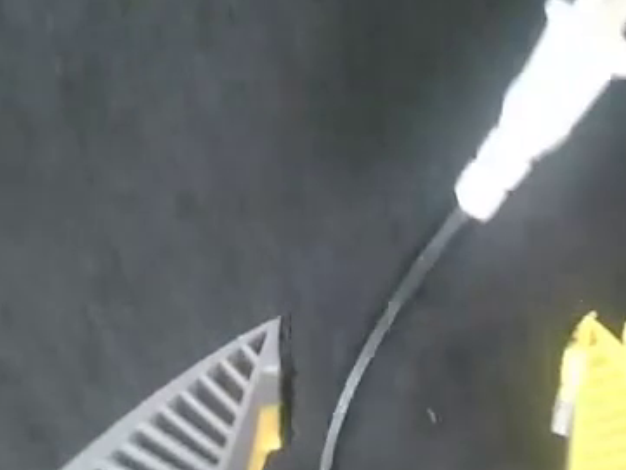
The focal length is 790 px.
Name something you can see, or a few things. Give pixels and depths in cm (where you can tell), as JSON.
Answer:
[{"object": "loose two-prong plug", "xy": [562, 73], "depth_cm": 14.1}, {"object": "black cord", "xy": [347, 403]}]

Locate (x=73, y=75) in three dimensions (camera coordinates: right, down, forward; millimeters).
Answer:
(-44, -29, 150)

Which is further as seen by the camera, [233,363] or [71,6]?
[71,6]

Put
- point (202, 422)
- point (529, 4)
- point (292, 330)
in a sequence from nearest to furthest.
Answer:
1. point (202, 422)
2. point (529, 4)
3. point (292, 330)

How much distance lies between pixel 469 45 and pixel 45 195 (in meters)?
0.085

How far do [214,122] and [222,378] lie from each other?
5.6cm

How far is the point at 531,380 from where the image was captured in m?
0.158

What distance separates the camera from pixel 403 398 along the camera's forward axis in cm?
16.2

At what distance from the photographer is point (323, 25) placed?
0.143m

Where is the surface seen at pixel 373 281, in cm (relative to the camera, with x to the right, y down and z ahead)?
(1.2, 0.9, 15.6)

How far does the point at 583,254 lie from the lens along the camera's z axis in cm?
15.0

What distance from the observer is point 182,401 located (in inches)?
4.23

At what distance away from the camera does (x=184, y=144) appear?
15.2 centimetres

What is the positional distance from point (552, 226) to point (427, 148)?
29 millimetres

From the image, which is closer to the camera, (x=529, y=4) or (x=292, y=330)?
(x=529, y=4)

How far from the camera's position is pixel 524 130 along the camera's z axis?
0.474ft

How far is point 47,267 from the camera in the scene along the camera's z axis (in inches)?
6.34

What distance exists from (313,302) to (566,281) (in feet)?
0.165
